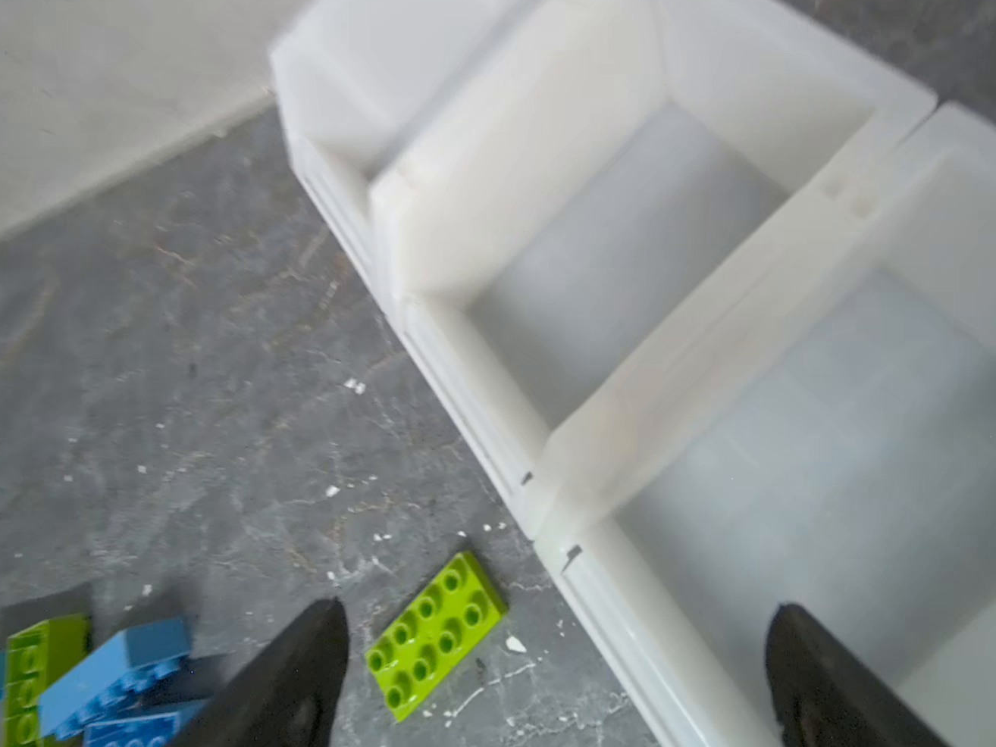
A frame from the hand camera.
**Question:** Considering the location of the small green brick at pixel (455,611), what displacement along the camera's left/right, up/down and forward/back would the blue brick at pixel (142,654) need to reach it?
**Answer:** 162 millimetres right; 37 millimetres up; 31 millimetres back

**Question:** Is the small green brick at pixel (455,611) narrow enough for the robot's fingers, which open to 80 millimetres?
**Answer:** Yep

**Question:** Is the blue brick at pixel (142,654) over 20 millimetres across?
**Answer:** Yep

